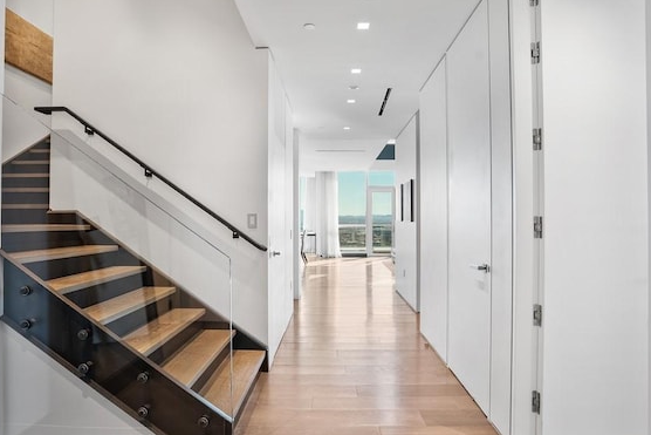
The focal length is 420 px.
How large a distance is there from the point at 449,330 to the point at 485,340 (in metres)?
0.89

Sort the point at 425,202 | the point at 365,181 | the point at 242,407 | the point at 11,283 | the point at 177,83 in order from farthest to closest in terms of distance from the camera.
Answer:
the point at 365,181, the point at 425,202, the point at 177,83, the point at 242,407, the point at 11,283

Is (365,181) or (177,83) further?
(365,181)

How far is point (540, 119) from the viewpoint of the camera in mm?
2290

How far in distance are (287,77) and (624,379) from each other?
12.4ft

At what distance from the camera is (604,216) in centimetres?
228

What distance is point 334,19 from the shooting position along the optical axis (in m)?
3.11

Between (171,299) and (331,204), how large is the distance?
483 inches

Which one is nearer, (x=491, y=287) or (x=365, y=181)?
(x=491, y=287)

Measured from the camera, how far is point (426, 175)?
447 cm

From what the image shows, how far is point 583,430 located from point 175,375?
2.27 meters

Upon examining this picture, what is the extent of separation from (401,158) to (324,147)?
2134 mm

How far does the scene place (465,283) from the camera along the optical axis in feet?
10.3

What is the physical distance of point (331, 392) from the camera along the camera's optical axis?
3.13 m

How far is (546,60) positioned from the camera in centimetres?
228

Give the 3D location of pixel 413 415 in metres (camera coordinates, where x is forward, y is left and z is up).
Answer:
(2.75, -0.58, -1.31)

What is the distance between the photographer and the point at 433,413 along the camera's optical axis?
2.77 m

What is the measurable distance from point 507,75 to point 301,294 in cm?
553

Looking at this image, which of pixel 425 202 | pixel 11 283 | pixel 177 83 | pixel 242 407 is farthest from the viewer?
pixel 425 202

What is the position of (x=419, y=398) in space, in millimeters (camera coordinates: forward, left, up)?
(3024, -686, -1313)

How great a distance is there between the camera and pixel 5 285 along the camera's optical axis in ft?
7.37

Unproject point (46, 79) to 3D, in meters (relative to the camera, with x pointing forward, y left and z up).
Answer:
(3.99, 2.64, 1.31)

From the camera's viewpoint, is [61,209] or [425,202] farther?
[425,202]
